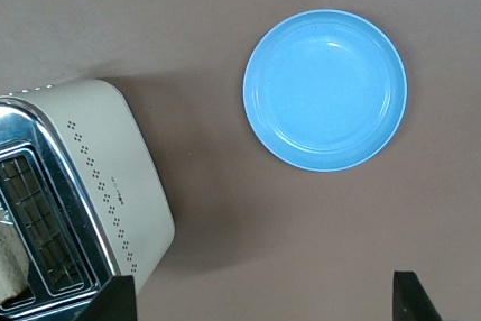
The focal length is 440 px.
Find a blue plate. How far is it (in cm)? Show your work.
Location: (325, 79)
Edges: (267, 147), (382, 32)
Size in the image = sqrt((382 - 267)^2 + (147 - 32)^2) = 163 px
Real size: about 19.8 cm
Distance = focal length * real size / size in the image = 440 * 19.8 / 163 = 53.4 cm
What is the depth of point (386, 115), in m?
0.54
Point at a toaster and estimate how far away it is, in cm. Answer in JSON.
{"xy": [58, 153], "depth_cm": 38.9}
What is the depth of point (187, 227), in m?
0.59
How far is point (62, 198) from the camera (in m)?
0.40
